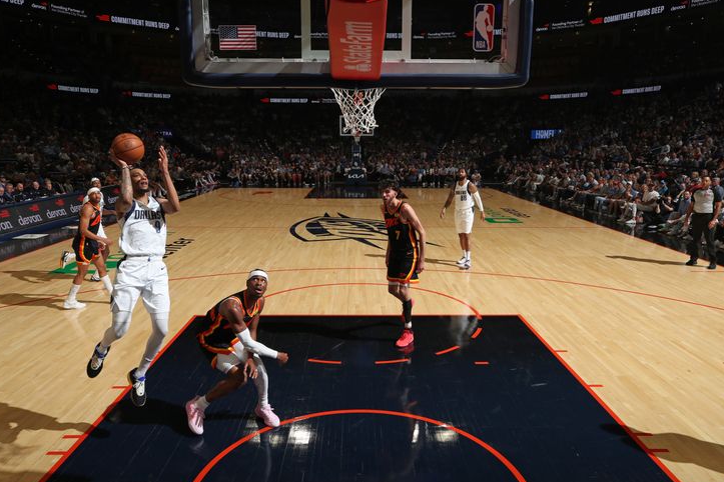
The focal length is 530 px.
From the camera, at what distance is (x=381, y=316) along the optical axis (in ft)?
22.3

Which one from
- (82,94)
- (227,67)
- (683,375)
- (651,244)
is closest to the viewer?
(683,375)

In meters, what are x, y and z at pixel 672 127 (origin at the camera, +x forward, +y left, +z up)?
(23.86, -13.86, 5.08)

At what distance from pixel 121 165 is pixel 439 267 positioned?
21.5 ft

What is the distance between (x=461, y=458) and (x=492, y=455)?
230 millimetres

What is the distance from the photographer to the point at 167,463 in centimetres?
362

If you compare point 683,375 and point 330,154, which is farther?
point 330,154

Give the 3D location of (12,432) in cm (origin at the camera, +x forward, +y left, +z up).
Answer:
(402, 267, -146)

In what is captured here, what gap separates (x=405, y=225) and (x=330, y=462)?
2701mm

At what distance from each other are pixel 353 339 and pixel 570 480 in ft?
9.62

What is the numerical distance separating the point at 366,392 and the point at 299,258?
5826 mm

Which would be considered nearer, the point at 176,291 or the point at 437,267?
the point at 176,291

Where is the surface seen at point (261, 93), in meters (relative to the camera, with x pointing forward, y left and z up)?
(37.48, 7.08, 10.44)

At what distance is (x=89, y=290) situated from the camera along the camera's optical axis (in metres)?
7.93

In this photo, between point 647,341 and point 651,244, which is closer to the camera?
point 647,341

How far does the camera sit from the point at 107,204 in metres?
17.0

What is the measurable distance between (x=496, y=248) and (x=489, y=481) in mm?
8349

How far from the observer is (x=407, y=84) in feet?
23.1

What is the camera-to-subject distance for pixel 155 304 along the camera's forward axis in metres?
4.05

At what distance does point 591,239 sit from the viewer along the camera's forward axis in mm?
12439

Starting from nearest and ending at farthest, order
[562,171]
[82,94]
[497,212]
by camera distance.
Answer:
[497,212], [562,171], [82,94]

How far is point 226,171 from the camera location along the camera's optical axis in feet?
101

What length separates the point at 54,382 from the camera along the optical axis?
4.88 metres
